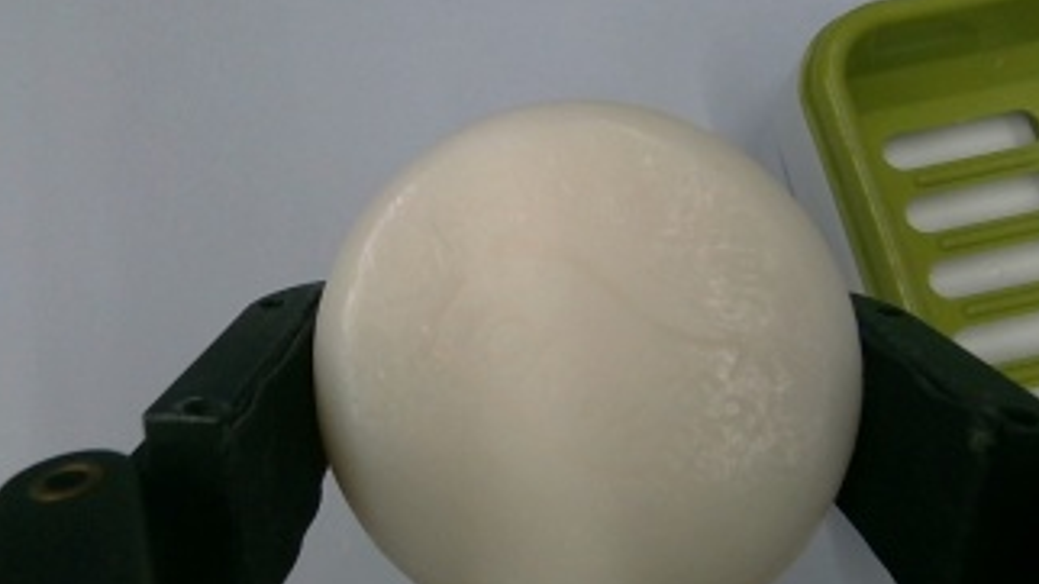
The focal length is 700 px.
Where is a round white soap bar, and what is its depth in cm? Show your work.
Pixel: (588, 359)
Opposite edges: (394, 183), (780, 568)
Apparent size = sqrt((780 - 394)^2 + (568 - 183)^2) = 545 px
Physical size ≈ 5.7 cm
Depth = focal length * physical size / apparent size = 700 * 5.7 / 545 = 7.3 cm
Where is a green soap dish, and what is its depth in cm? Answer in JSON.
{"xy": [992, 88], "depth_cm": 18.5}
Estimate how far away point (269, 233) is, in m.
0.191
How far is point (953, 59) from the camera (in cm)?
17.9
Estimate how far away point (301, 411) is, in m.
0.078
